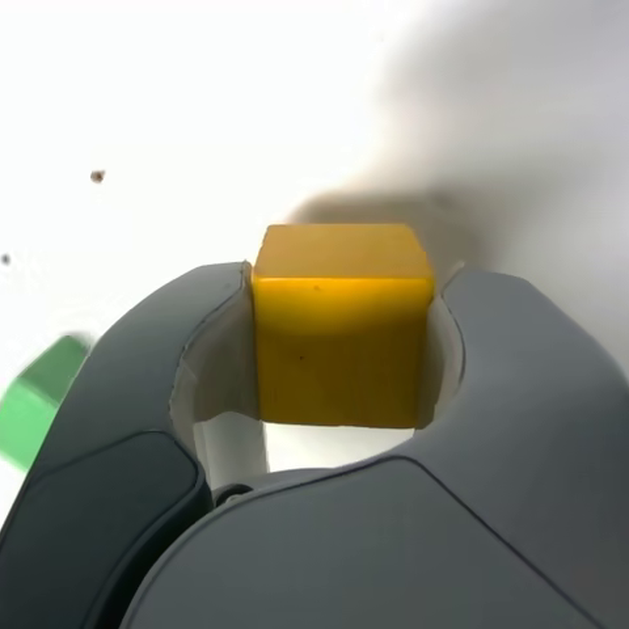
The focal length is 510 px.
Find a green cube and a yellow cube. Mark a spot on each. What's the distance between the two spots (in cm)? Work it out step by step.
Green cube: at (33, 405), depth ≈ 19.2 cm
Yellow cube: at (342, 321), depth ≈ 10.9 cm
Gap in the image plane ≈ 10.7 cm
Depth gap = 19.2 - 10.9 = 8.3 cm
Distance = sqrt(gap in the image plane^2 + depth gap^2) = sqrt(10.7^2 + 8.3^2) = 13.5 cm
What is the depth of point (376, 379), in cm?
11.3
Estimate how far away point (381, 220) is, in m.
0.182
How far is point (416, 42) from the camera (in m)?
0.158
